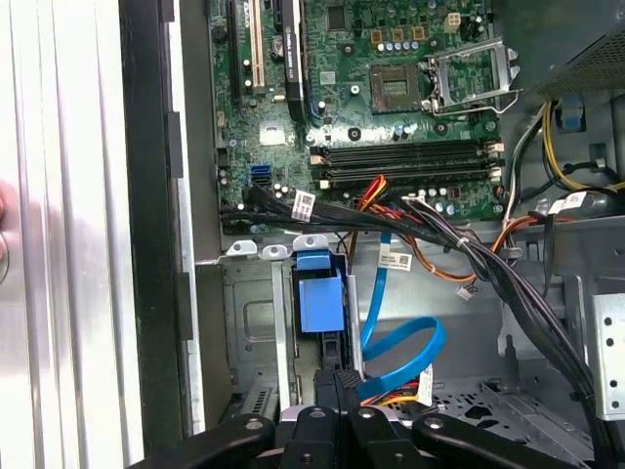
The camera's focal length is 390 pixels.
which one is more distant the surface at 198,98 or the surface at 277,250 The surface at 198,98, by depth.
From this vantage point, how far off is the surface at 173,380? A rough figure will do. It's about 18 centimetres away.
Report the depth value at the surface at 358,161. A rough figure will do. Around 33 centimetres.
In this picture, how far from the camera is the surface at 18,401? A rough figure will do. Around 35 centimetres.
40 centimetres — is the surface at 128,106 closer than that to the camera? yes
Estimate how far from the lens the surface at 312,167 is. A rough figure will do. Depth: 34 centimetres.
